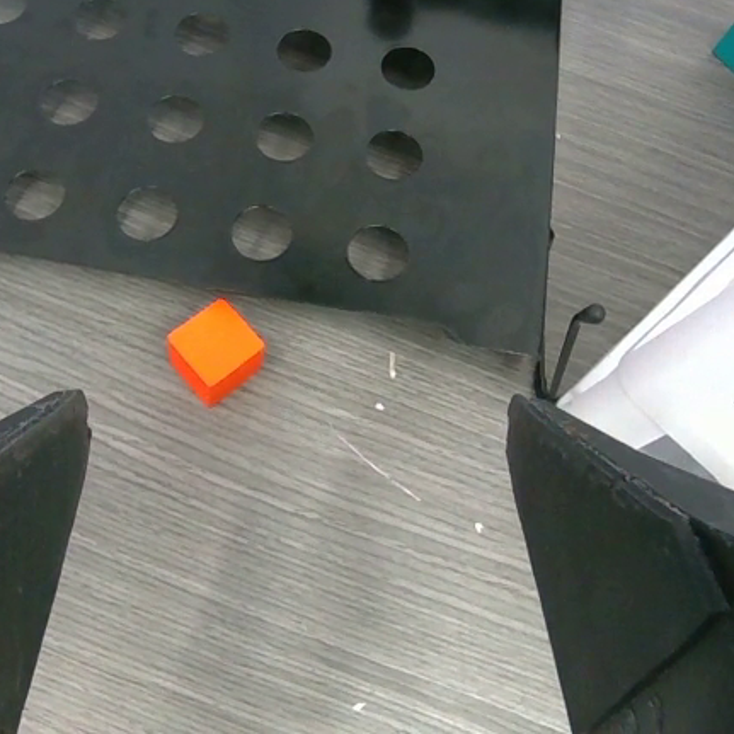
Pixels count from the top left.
Are my fingertips within 5 centimetres of the red-and-yellow block at (215,343)?
(A) No (B) Yes
(A)
gripper has to go left to reach the perforated plate at (179,108)?
(A) Yes (B) No
(A)
What's the remaining forward stroke to the perforated plate at (179,108)?
(A) 55.2 centimetres (B) 31.0 centimetres (C) 9.7 centimetres (D) 17.4 centimetres
(D)
